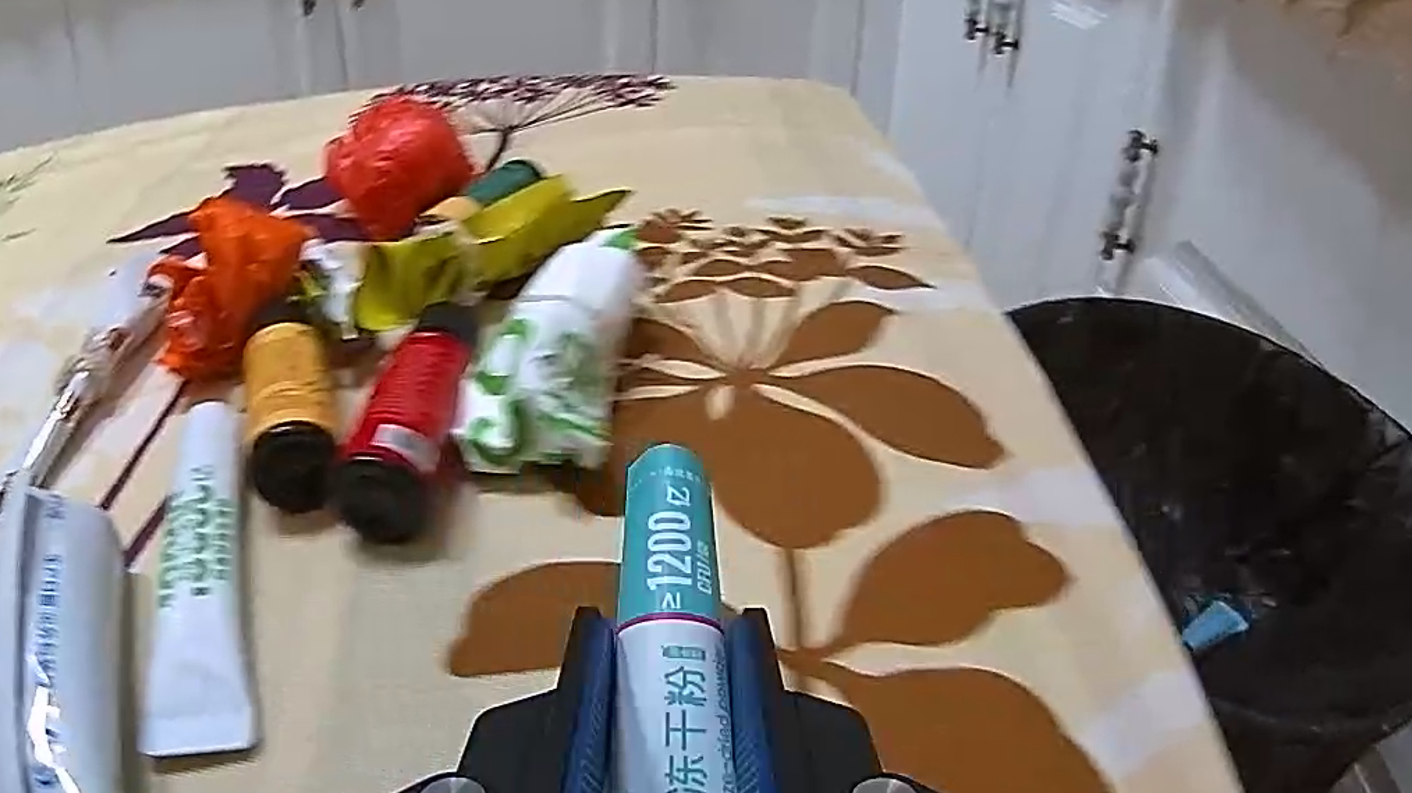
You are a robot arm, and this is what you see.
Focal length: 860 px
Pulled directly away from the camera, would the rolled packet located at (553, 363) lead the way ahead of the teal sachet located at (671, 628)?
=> yes
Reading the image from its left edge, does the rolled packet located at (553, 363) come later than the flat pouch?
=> yes
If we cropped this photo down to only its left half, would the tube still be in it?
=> yes
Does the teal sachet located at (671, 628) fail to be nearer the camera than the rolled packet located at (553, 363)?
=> no
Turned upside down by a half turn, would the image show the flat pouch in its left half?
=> no
